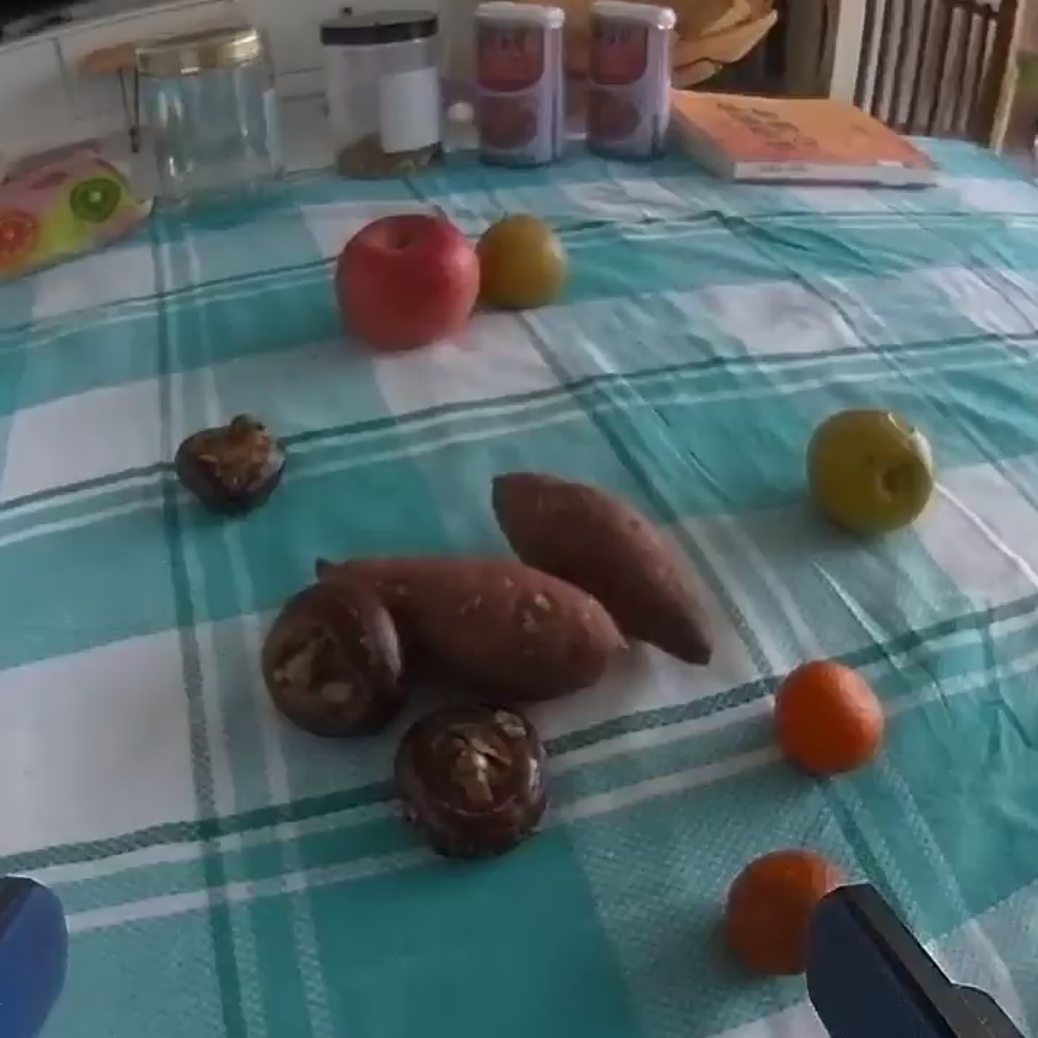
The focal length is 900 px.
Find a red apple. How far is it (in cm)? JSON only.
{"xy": [405, 276], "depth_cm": 37.9}
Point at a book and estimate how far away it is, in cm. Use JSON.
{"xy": [744, 138], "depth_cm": 57.2}
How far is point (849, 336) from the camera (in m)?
0.42
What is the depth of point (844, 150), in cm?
57.0
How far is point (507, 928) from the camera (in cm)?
22.4
